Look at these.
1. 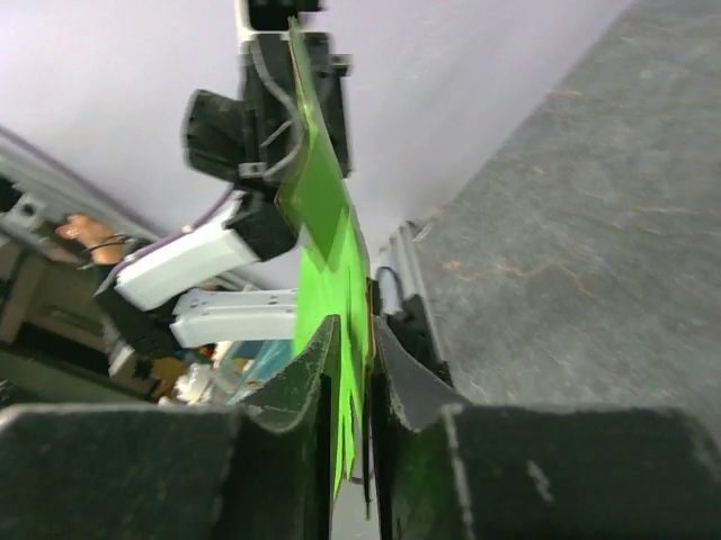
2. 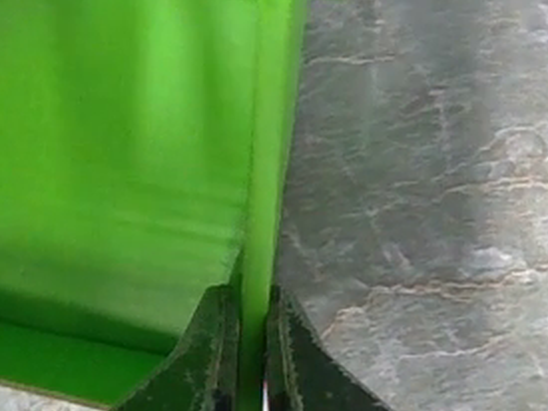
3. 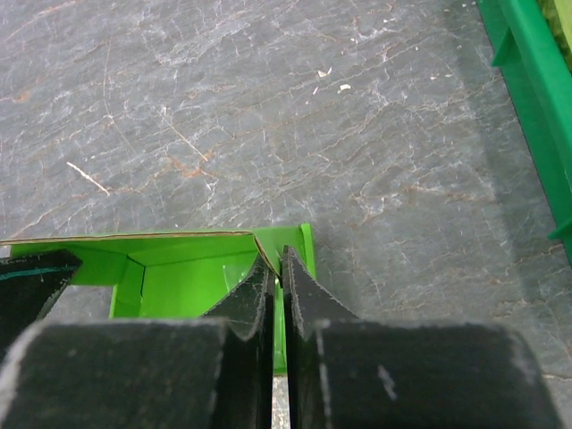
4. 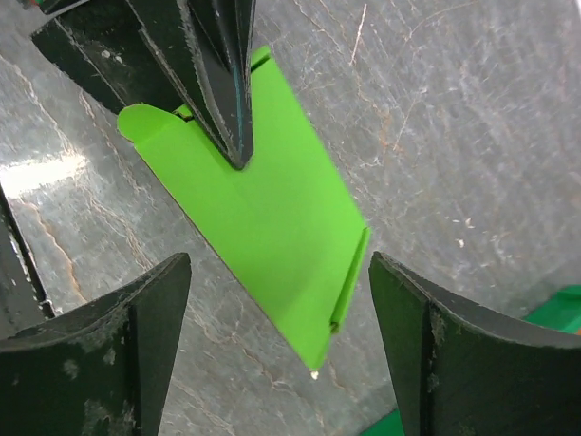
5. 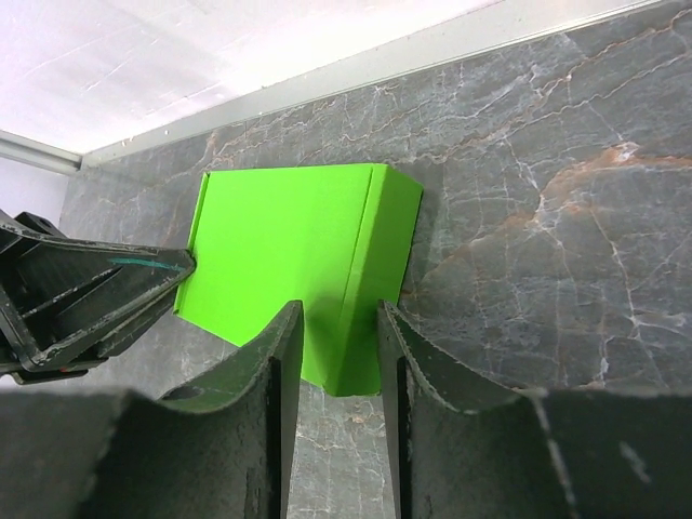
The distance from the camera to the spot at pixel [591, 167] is 12cm.
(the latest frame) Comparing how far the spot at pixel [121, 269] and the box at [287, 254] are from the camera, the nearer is the box at [287, 254].
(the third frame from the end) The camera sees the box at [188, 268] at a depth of 24cm.
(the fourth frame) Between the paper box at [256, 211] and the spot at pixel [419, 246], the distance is 24cm.
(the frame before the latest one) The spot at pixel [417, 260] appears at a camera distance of 36cm.
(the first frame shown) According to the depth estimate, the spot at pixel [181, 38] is 65cm from the camera.
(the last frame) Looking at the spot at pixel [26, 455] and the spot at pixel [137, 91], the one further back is the spot at pixel [137, 91].
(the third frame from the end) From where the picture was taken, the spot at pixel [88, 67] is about 37cm away.
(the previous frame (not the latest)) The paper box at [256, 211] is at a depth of 16cm.
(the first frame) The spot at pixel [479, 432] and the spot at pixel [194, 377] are 87cm apart.
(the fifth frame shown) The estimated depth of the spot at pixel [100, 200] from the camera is 44cm.
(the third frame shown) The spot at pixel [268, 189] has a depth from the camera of 25cm.
